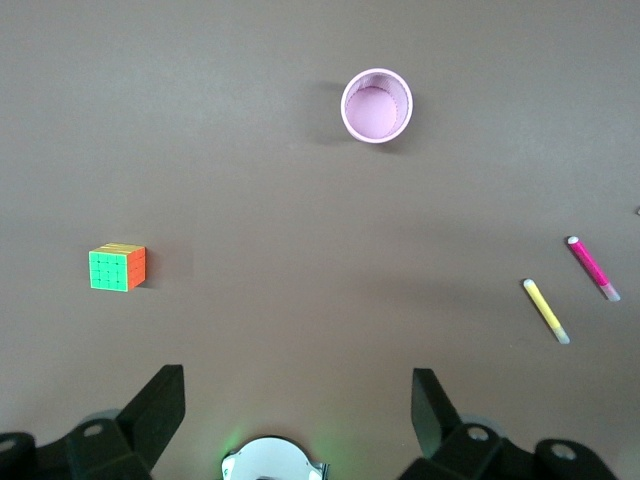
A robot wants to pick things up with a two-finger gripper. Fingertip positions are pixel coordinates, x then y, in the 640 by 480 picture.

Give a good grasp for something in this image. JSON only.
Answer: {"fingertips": [[342, 82], [359, 96]]}

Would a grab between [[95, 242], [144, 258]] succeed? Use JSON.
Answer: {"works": true}

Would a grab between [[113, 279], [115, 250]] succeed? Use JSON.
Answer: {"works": false, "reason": "too_narrow"}

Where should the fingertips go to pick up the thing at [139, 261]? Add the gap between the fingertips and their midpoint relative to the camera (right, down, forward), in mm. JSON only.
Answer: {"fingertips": [[114, 238], [115, 291]], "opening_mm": 90, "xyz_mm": [-338, 35, 626]}

